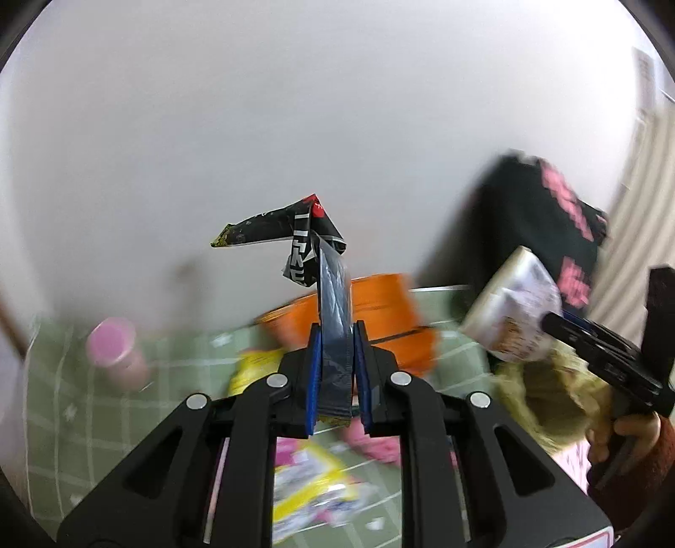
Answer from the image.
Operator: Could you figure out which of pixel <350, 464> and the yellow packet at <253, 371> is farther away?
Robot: the yellow packet at <253, 371>
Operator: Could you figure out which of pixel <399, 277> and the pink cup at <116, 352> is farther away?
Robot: pixel <399, 277>
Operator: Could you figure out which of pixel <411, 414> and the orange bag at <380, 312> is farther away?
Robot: the orange bag at <380, 312>
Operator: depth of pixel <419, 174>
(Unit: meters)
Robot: 0.237 meters
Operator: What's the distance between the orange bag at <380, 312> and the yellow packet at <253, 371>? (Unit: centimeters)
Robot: 15.7 centimeters
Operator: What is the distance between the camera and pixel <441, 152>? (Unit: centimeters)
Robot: 22.8 centimeters
